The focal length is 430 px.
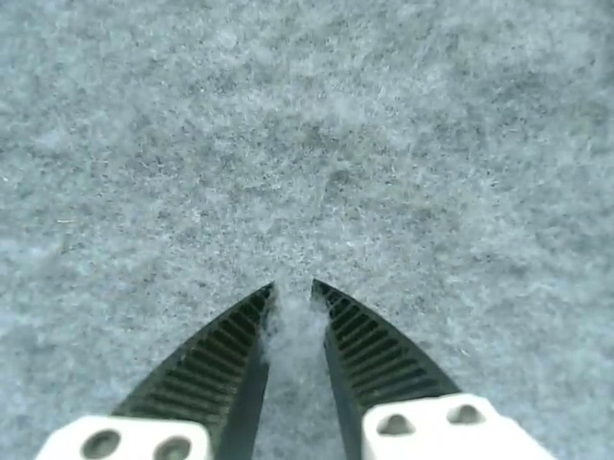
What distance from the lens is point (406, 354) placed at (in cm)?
9.7

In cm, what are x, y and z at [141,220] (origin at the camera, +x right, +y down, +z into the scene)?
(-5.3, -0.3, 13.8)

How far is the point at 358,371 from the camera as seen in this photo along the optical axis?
0.094m

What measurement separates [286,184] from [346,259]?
1.19 inches

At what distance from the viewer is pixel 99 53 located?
144 mm

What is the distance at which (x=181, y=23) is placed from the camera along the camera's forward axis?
0.143 metres

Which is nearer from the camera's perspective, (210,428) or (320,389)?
(210,428)

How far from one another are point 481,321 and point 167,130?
0.373 feet

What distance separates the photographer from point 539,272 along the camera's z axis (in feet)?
0.426

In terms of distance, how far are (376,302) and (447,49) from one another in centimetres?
8.2

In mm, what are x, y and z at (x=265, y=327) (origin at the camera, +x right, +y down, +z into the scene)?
(-11, 26, 116)

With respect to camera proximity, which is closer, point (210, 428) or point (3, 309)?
point (210, 428)

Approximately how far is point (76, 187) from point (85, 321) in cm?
4.3

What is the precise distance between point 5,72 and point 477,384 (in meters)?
0.182

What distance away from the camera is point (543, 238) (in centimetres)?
13.1

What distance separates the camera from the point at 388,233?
134mm

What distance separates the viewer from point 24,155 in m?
0.142

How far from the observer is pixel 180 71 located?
141mm

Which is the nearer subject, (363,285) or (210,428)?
(210,428)

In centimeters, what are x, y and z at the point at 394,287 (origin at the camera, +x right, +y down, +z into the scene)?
(2.7, 1.8, 13.2)

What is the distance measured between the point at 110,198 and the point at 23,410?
72 mm
